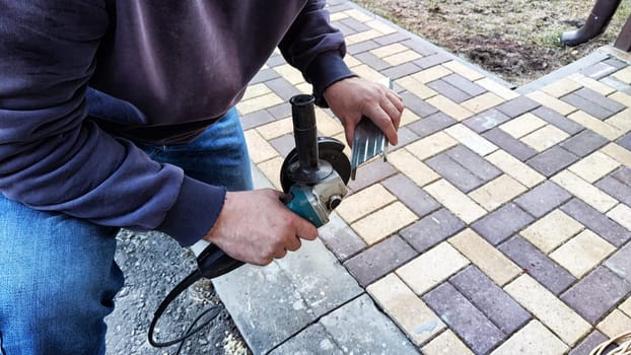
[request] Tell me how far into the scene the brown paving brick at (x=379, y=260) sits, measured from the camera. Use a full sentence.
[reply] The distance from the camera to the brown paving brick at (x=379, y=260) is 1.51 m.
[request] The yellow paving brick at (x=548, y=308) is how far from the camera? Use a full sentence.
[reply] The yellow paving brick at (x=548, y=308) sits 1.42 m from the camera.
